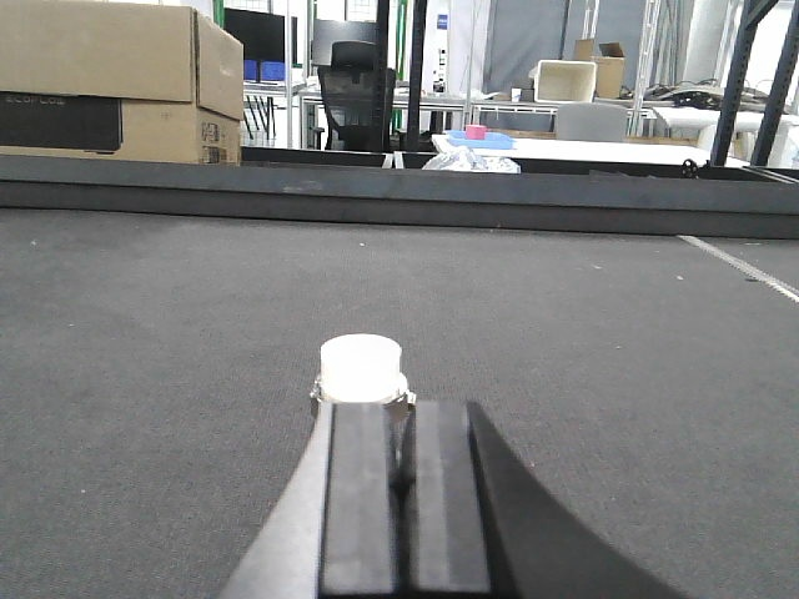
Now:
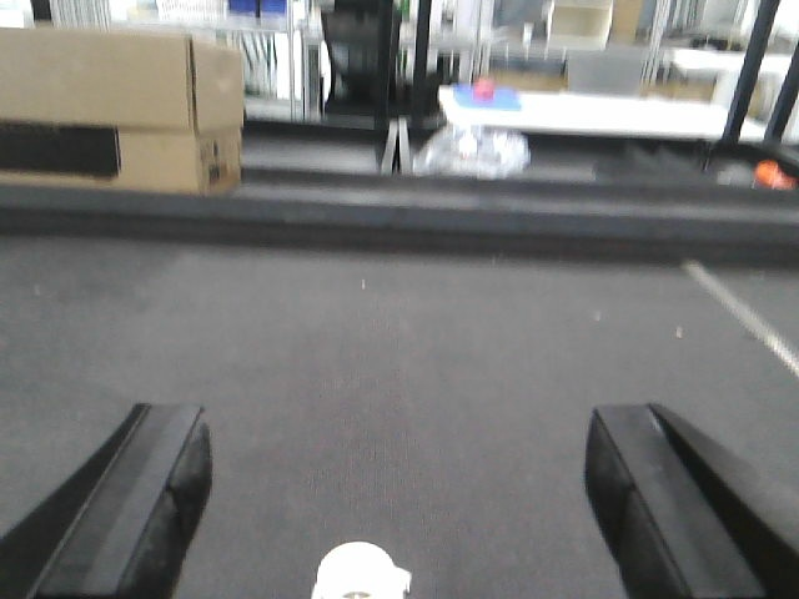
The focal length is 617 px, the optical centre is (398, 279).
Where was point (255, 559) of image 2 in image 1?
[252, 423]
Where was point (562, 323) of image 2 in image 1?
[562, 271]
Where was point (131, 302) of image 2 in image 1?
[128, 251]
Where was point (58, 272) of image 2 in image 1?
[54, 231]
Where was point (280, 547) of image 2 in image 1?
[278, 415]
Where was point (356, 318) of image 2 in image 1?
[355, 266]
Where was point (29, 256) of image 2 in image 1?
[26, 221]
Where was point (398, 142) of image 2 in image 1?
[394, 163]
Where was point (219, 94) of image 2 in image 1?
[221, 78]
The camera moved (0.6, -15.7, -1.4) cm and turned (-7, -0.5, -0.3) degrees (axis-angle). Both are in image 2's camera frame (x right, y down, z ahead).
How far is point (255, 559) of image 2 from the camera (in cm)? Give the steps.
Match in image 1: (252, 423)
Lens distortion: small
Without the rotation = (252, 423) rotated by (7, 0.5, 0.3) degrees = (260, 344)
Disparity in y = 344 - 559 = -215 px
Pixels from centre = 344 - 279 = 65 px
Depth = (focal length × move down - pixels from centre × move ahead) / disparity = (617 × (-15.7) - 65 × (-1.4)) / (-215) = (-9686.9 - (-91)) / (-215) = -9595.9 / (-215) = 44.6 cm
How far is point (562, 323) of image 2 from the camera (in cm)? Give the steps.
Match in image 1: (562, 271)
Lens distortion: small
Without the rotation = (562, 271) rotated by (7, 0.5, 0.3) degrees = (570, 196)
Disparity in y = 196 - 323 = -127 px
Pixels from centre = 196 - 279 = -83 px
Depth = (focal length × move down - pixels from centre × move ahead) / disparity = (617 × (-15.7) - (-83) × (-1.4)) / (-127) = (-9686.9 - 116.2) / (-127) = -9803.1 / (-127) = 77.2 cm
